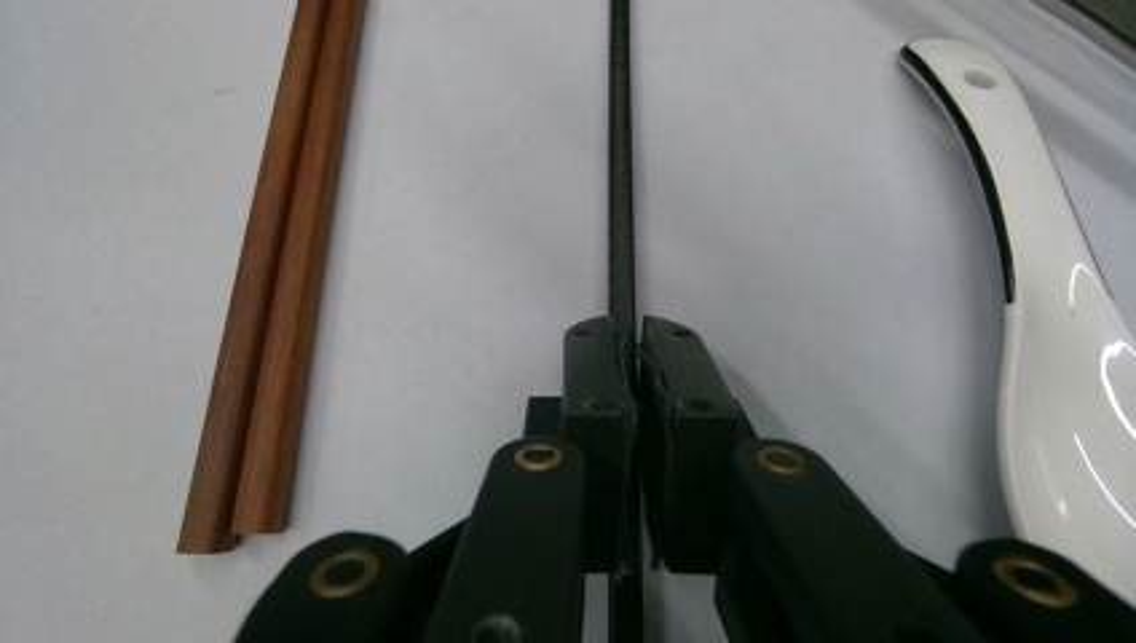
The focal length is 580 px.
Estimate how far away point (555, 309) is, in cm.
11.3
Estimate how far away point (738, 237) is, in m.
0.117
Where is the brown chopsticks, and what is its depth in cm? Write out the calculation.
Position in the image: (274, 293)
Edge pixels: (238, 269), (320, 286)
Span in the image = sqrt((320 - 238)^2 + (286 - 269)^2) = 84 px
Real span ≈ 1.6 cm
Depth = focal length * real span / span in the image = 580 * 1.6 / 84 = 11.0 cm
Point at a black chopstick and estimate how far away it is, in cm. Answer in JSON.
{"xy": [620, 162], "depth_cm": 12.2}
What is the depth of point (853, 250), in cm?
11.6
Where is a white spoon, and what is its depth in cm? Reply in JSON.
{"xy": [1059, 373], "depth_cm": 10.4}
